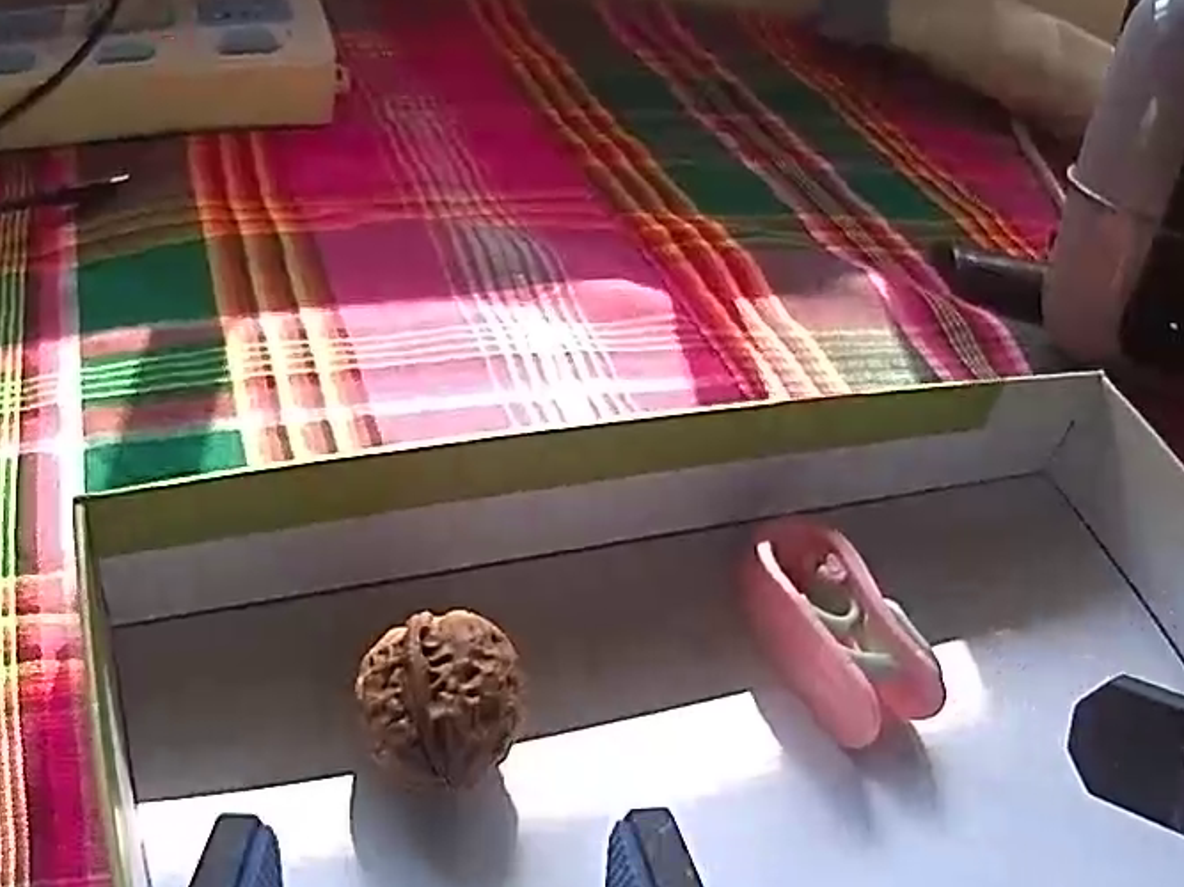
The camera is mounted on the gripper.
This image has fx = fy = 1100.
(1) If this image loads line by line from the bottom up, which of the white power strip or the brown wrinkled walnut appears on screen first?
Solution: The brown wrinkled walnut
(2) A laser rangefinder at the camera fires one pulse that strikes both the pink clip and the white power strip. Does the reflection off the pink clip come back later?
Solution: No
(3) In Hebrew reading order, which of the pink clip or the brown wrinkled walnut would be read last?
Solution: The brown wrinkled walnut
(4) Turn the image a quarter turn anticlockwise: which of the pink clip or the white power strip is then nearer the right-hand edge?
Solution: The pink clip
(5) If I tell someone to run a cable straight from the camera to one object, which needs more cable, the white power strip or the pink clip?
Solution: The white power strip
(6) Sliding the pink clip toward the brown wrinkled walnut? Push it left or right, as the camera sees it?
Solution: Left
